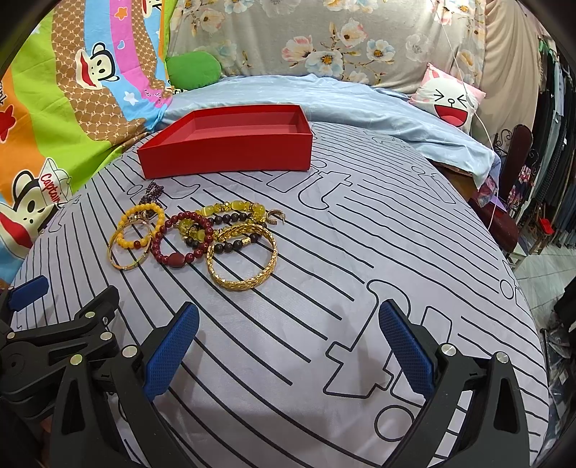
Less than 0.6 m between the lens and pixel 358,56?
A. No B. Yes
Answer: A
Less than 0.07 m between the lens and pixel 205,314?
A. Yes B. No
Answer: B
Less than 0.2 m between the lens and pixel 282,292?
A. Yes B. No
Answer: A
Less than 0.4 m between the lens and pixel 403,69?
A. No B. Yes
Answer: A
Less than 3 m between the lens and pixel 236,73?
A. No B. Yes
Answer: B
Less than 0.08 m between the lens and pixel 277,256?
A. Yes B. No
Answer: B
